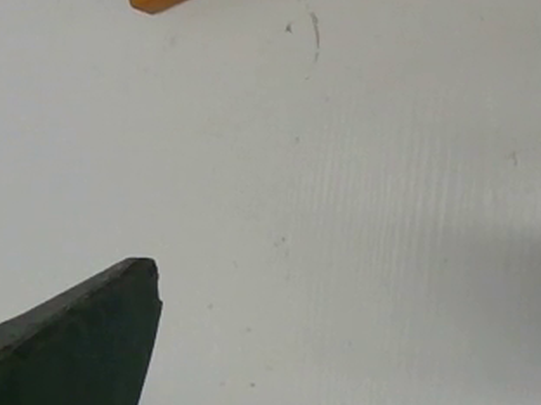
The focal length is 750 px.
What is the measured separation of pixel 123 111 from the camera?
1.521 ft

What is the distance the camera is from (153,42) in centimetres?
45.3

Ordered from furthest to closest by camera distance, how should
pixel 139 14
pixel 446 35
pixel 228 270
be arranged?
pixel 139 14 > pixel 228 270 > pixel 446 35

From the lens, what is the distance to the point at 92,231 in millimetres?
475

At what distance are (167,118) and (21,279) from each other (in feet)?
0.496

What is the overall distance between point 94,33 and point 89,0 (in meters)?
0.022

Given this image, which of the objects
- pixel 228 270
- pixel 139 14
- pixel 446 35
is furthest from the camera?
pixel 139 14

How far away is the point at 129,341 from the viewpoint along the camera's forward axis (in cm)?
13.8

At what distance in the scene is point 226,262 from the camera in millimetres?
421

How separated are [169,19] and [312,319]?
19.4 cm

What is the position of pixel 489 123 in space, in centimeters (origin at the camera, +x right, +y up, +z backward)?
(10.4, 3.7, -34.1)

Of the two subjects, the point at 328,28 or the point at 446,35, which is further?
the point at 328,28

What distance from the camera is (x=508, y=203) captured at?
33.5cm

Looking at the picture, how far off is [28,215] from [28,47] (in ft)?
0.358

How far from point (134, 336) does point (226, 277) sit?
0.281 meters

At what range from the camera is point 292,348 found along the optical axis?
39.7 centimetres

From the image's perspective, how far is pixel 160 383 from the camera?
444 millimetres

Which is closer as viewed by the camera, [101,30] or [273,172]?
[273,172]

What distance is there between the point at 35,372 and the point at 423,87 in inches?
11.36

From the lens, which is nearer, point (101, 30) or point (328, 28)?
point (328, 28)

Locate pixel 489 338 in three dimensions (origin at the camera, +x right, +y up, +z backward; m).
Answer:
(0.102, -0.063, -0.339)

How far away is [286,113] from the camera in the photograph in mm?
402

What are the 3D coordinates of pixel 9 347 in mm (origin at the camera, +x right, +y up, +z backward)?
(-33, -18, -102)
